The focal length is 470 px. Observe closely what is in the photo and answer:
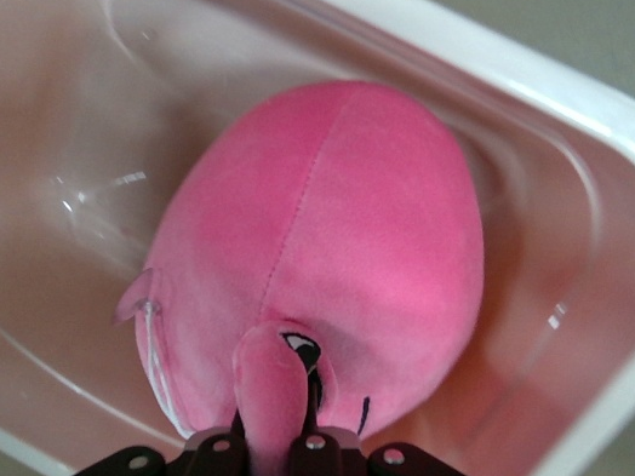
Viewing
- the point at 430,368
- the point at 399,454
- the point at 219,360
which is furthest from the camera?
the point at 430,368

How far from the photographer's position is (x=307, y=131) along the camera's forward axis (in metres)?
0.182

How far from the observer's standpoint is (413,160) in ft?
0.601

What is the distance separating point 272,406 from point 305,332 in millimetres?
38

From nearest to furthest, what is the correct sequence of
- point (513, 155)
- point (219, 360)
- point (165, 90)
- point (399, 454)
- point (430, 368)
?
1. point (399, 454)
2. point (219, 360)
3. point (430, 368)
4. point (513, 155)
5. point (165, 90)

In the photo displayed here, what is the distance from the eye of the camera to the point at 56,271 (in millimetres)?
305

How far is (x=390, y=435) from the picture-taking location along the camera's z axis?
0.253 metres

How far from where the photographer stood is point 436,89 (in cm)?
25.9

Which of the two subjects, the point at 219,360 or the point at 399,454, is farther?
the point at 219,360

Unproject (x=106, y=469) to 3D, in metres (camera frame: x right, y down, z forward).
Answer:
(-0.049, 0.053, 0.107)

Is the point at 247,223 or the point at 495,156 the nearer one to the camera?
the point at 247,223

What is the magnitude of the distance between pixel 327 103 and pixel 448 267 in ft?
0.264

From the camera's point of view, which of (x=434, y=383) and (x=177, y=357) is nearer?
(x=177, y=357)

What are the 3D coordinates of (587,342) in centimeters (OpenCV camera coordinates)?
(10.2, 4.0, 17.8)

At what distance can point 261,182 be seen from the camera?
17.4cm

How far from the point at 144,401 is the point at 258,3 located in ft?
0.758

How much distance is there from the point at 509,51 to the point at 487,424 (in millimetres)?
171

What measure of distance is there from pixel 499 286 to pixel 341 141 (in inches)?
6.18

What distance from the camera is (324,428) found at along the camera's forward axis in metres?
0.127

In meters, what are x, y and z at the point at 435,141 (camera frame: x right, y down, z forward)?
(0.048, -0.040, 0.192)

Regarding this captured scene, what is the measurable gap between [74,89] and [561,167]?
294mm

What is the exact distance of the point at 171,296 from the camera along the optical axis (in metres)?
0.173

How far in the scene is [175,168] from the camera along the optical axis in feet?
0.982
